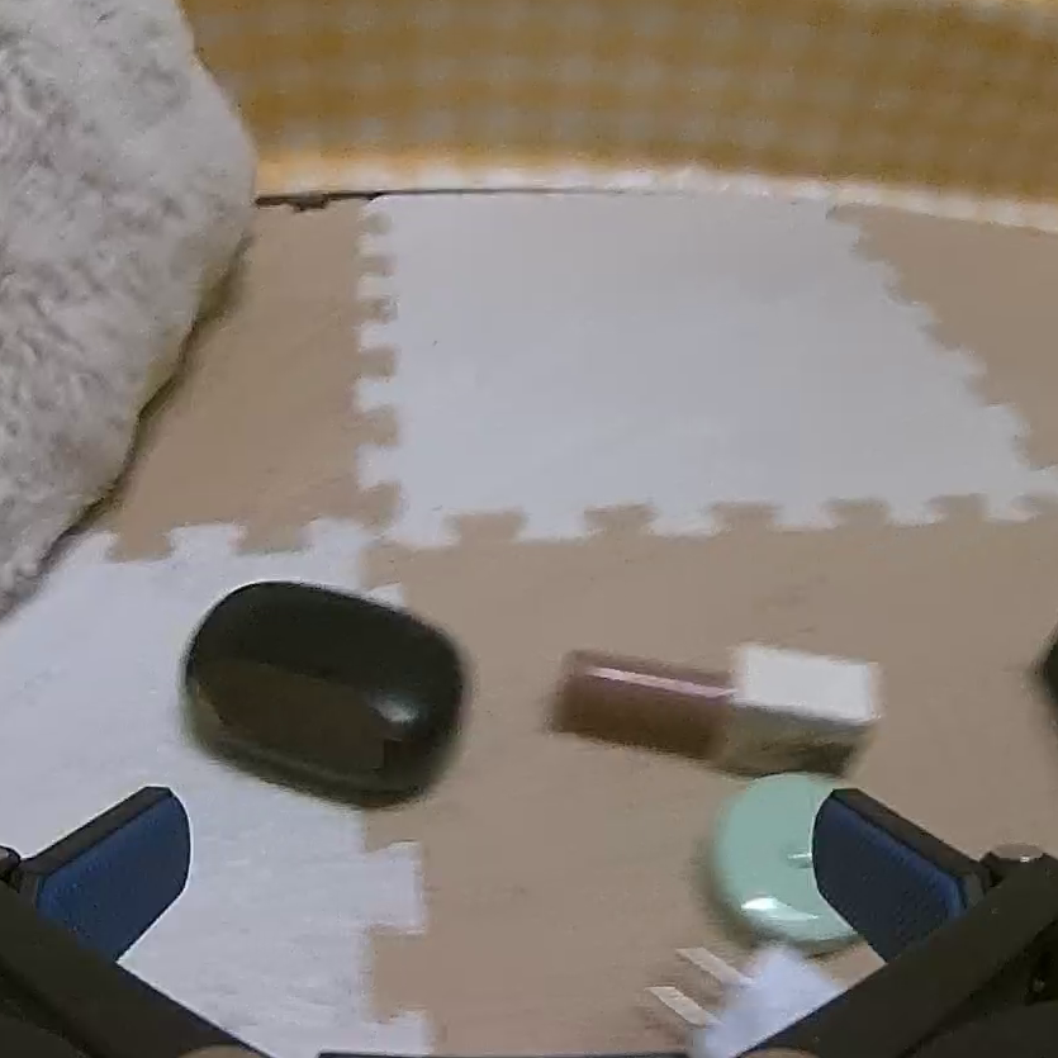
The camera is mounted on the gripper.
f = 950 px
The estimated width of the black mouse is 0.05 m.
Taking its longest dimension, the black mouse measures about 0.08 m.
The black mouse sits 0.24 m from the camera.
